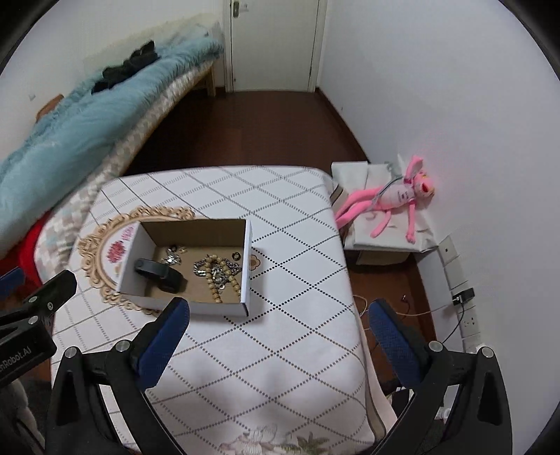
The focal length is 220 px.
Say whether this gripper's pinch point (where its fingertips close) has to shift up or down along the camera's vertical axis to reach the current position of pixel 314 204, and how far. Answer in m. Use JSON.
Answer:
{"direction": "up", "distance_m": 0.101}

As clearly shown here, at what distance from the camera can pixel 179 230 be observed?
1.004 feet

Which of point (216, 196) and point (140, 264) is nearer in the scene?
point (140, 264)

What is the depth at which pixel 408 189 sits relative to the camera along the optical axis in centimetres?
66.6

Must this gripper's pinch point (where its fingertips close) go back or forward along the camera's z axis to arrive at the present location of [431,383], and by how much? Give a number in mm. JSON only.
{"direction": "back", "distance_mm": 84}

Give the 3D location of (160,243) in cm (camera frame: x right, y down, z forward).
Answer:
(-20.4, 1.0, 33.4)

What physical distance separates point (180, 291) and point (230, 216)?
159mm

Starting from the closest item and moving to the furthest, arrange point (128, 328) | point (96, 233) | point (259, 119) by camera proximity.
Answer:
point (128, 328), point (96, 233), point (259, 119)

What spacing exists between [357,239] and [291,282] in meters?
0.415

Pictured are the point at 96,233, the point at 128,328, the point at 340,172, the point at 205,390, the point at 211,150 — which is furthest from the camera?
the point at 211,150

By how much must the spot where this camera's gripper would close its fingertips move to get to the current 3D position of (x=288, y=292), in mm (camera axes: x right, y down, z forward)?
(13, 45, 183)

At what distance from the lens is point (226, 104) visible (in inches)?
64.06

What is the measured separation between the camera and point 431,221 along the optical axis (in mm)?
655

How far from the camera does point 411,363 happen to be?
6.1 centimetres

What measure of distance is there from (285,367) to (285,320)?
69 mm

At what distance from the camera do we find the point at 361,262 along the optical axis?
0.742 metres

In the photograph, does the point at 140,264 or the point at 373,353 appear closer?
the point at 140,264

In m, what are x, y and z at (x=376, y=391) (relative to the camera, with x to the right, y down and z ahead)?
(0.162, 0.254, 0.262)

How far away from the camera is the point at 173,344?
0.276 feet

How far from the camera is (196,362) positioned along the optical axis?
24.7cm

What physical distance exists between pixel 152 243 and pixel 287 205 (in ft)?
0.843

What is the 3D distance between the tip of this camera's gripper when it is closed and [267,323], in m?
0.178

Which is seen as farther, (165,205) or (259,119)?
(259,119)

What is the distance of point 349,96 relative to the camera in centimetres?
120.9

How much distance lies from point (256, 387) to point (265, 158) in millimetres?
1161

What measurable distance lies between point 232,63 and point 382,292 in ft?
7.354

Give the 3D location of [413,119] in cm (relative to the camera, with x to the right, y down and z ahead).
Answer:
(54.9, -48.1, 65.5)
